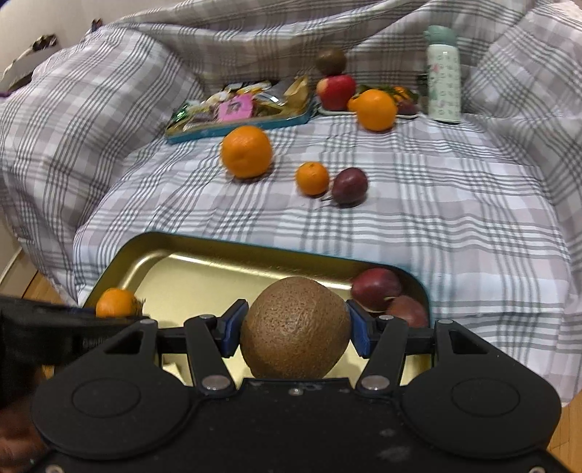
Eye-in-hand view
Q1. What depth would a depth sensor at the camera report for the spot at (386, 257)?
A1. approx. 23.2 cm

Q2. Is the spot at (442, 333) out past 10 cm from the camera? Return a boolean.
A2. false

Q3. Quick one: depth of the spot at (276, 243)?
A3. approx. 25.4 cm

